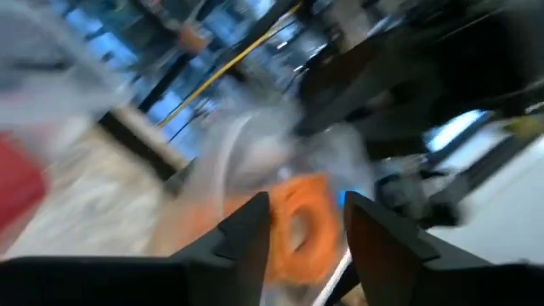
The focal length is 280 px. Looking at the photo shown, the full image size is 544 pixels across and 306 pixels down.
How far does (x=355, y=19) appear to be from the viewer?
0.584 ft

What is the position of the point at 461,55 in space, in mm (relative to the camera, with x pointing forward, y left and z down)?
(149, -102, -55)

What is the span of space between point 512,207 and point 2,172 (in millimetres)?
3370

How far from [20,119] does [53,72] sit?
0.355 feet

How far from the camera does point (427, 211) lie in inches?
7.11

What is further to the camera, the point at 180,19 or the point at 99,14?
the point at 99,14

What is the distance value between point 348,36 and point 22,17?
0.437 meters

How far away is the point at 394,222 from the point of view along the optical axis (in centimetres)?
7.4

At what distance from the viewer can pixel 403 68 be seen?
0.150 meters

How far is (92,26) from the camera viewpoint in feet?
9.350

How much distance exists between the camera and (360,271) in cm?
8.6

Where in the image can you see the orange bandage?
[299,229]

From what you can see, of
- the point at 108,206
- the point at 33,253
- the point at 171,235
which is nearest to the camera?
the point at 33,253

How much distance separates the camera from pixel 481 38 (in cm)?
13.9

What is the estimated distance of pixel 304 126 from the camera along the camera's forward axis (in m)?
0.135

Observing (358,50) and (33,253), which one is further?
(33,253)

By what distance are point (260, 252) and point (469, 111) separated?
14.9 cm

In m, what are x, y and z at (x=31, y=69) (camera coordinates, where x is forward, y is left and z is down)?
(0.292, 0.261, -0.093)
